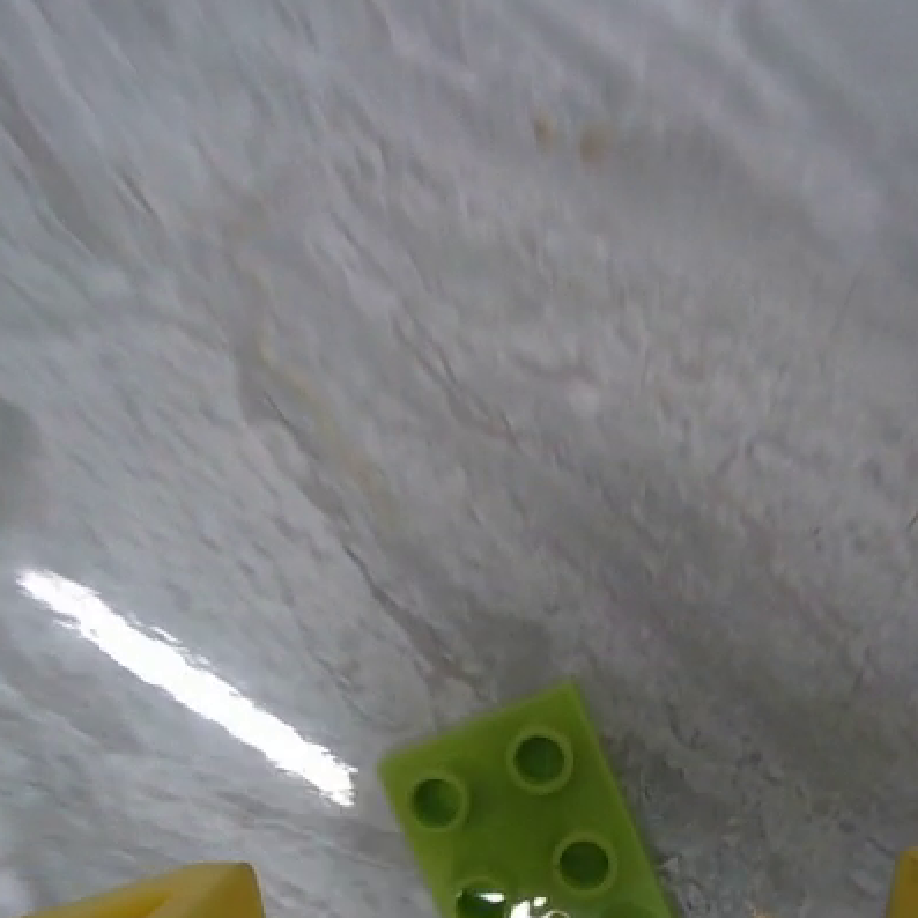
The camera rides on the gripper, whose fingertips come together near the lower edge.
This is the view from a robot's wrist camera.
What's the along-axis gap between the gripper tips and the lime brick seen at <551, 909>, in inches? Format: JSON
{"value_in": 1.0}
